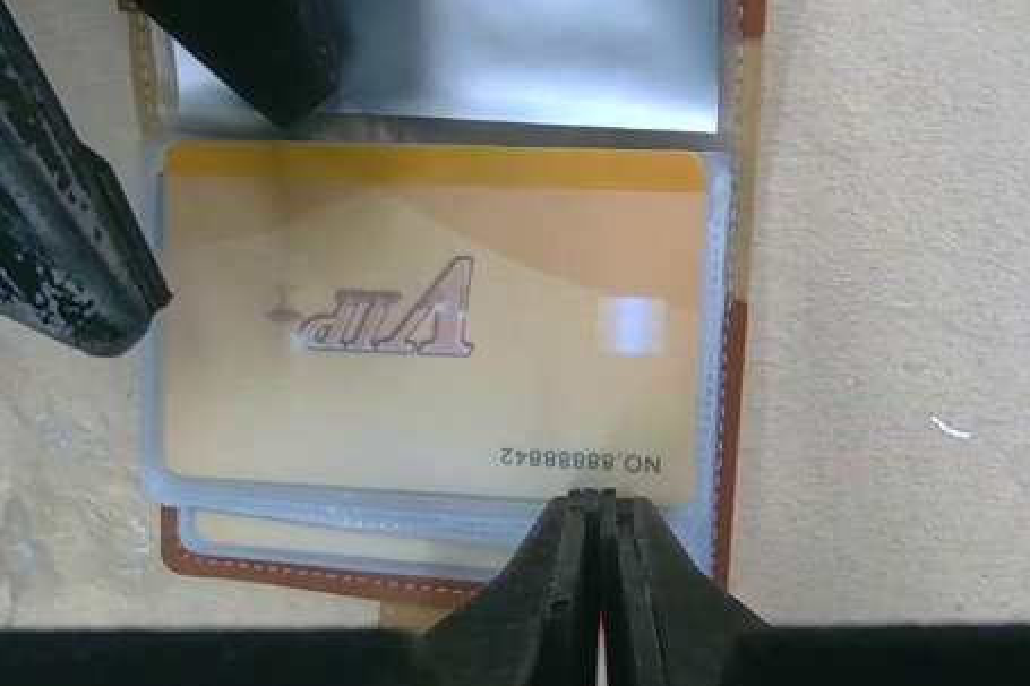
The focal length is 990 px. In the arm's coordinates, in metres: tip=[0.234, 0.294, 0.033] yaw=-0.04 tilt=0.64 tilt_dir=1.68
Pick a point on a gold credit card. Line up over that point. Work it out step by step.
Gold credit card: at (433, 318)
Where the gripper would land: (616, 486)
Offset right in the image ≈ -0.027 m
Offset up in the image ≈ 0.032 m
Image right, in the arm's axes = (cos(yaw), sin(yaw)) = (cos(-0.04), sin(-0.04)) = (0.999, -0.040)
Image up, in the arm's axes = (-sin(yaw), cos(yaw)) = (0.040, 0.999)
Move = offset right * image right + offset up * image up = -0.027 * (0.999, -0.040) + 0.032 * (0.040, 0.999) = (-0.026, 0.033) m
New position = tip + move = (0.234, 0.294) + (-0.026, 0.033) = (0.208, 0.327) m
Length of the move = sqrt((-0.026)^2 + 0.033^2) = 0.042 m
Already lined up (within 0.02 m)? 0.042 >= 0.02, so no
